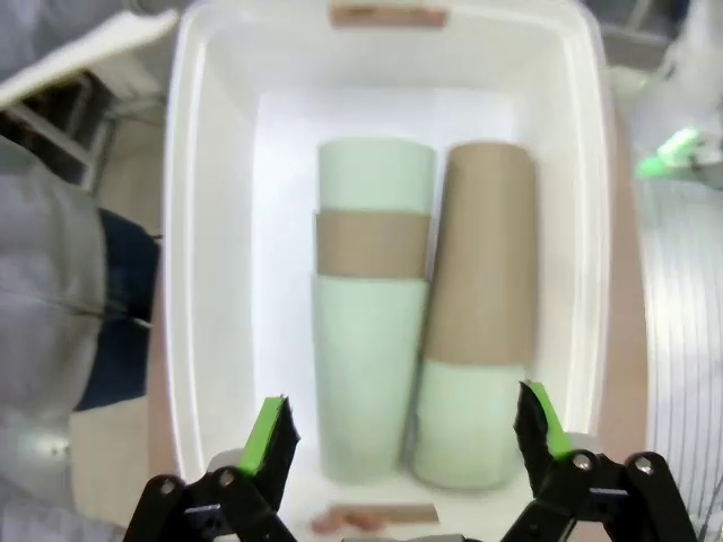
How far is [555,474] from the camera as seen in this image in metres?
0.09

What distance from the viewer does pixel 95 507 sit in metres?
1.30

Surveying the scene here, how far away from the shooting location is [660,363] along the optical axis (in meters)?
0.51

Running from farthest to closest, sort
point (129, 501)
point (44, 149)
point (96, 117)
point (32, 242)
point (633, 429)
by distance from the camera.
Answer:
1. point (96, 117)
2. point (44, 149)
3. point (129, 501)
4. point (633, 429)
5. point (32, 242)

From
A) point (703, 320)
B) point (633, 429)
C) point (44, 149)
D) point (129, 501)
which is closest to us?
point (633, 429)

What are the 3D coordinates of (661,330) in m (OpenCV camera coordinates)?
(0.451, 0.060, 0.522)

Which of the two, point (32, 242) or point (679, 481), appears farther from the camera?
point (679, 481)

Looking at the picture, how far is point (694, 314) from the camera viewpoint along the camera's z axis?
518mm

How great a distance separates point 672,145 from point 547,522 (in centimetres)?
71.3

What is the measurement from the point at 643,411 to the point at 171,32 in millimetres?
999

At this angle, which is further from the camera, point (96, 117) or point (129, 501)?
point (96, 117)

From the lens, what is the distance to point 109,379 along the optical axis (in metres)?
0.50

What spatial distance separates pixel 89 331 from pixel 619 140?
0.74 metres

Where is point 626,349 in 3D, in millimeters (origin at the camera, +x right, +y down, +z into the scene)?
(290, 65, 400)

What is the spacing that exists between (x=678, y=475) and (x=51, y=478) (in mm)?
2243

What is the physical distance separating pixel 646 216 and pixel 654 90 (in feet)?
0.69

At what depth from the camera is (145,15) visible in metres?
0.62

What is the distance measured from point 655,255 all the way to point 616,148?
0.21 metres

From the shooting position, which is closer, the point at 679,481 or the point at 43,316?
the point at 43,316

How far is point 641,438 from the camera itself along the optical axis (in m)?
0.38

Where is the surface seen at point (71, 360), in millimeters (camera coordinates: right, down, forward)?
(-378, 87, 416)

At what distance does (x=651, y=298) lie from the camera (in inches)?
21.00

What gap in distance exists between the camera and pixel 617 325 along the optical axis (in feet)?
1.33
